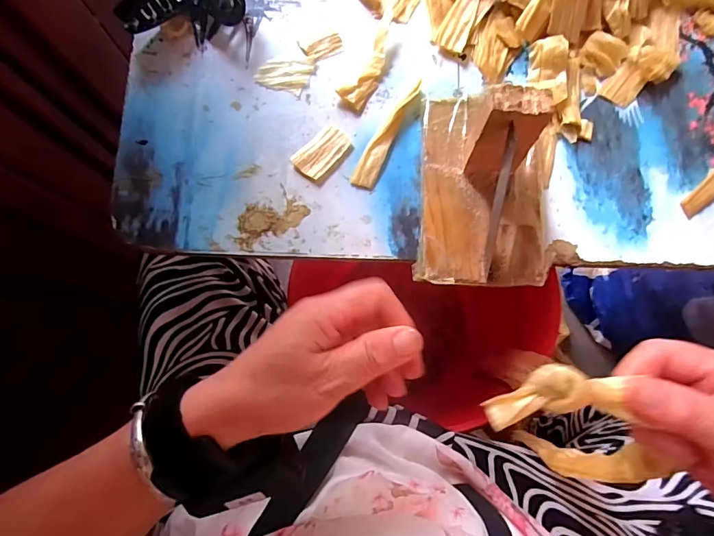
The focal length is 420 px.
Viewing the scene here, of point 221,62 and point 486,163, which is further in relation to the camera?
point 221,62

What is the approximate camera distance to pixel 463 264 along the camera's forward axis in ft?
0.98

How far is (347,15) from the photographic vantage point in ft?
1.16

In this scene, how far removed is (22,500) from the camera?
20.8 cm

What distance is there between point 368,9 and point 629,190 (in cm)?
25.9

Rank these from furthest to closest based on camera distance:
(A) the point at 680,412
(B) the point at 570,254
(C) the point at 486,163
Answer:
1. (B) the point at 570,254
2. (C) the point at 486,163
3. (A) the point at 680,412

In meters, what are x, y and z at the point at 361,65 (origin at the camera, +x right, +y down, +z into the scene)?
(0.004, -0.168, 0.348)

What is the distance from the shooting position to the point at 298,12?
1.155 ft

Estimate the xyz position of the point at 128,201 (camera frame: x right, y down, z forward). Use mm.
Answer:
(-174, -50, 319)

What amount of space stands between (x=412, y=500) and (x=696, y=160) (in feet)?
1.14

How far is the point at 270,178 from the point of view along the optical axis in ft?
1.07

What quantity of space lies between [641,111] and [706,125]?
2.17 inches

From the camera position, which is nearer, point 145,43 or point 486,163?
point 486,163

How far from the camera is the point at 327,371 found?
0.708ft

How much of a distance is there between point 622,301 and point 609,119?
448 millimetres

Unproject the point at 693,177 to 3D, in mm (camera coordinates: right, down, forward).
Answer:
(268, -72, 334)

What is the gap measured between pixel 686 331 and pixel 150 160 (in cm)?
69.3

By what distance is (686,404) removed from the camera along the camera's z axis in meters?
0.20

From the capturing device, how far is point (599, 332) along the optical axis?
2.495 feet

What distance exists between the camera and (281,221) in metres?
0.32

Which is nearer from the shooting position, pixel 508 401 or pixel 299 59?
pixel 508 401

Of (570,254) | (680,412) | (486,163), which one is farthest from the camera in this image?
(570,254)

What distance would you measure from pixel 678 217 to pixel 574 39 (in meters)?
0.17
